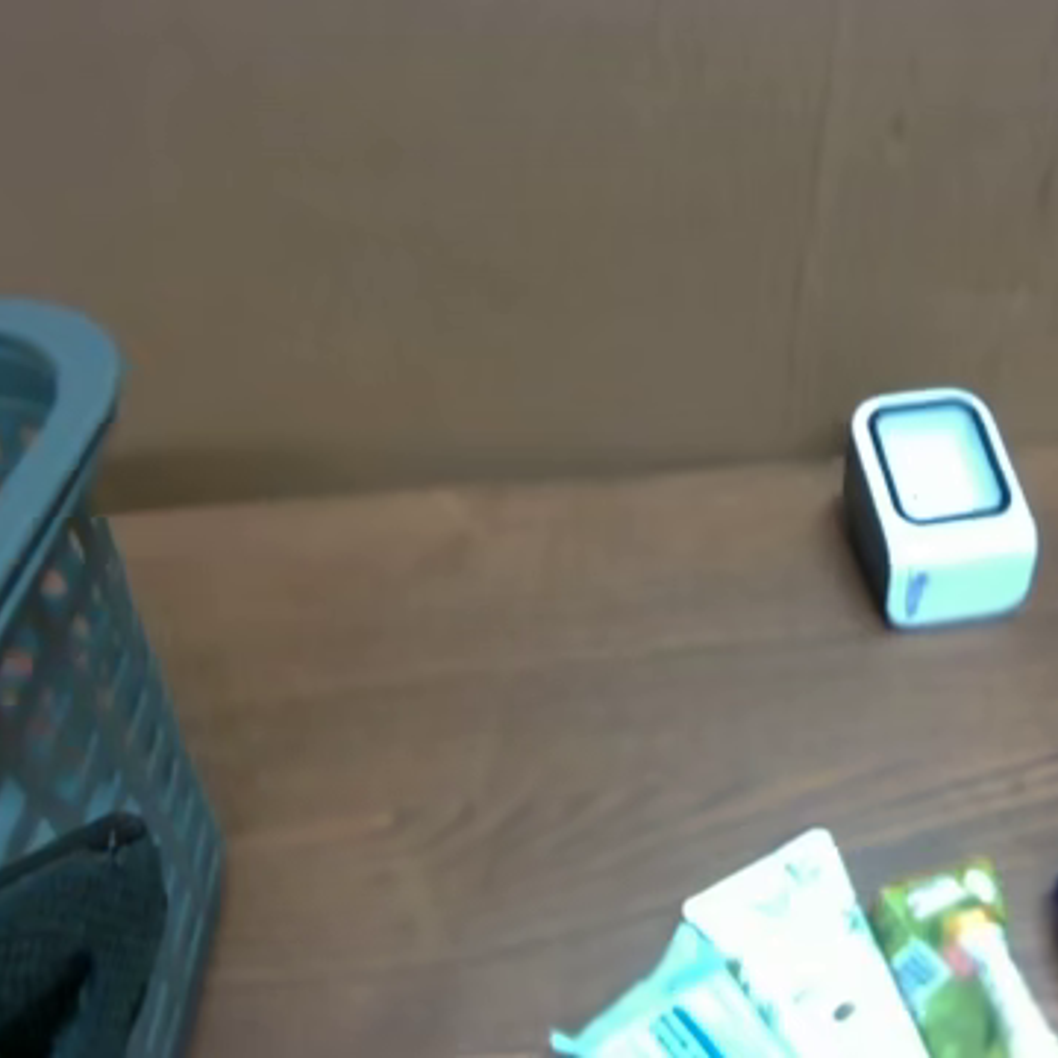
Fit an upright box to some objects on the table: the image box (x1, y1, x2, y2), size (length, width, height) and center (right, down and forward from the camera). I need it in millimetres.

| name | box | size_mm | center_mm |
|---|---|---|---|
| white cube device | [843, 388, 1037, 629] | [112, 97, 90] | [239, -7, 555] |

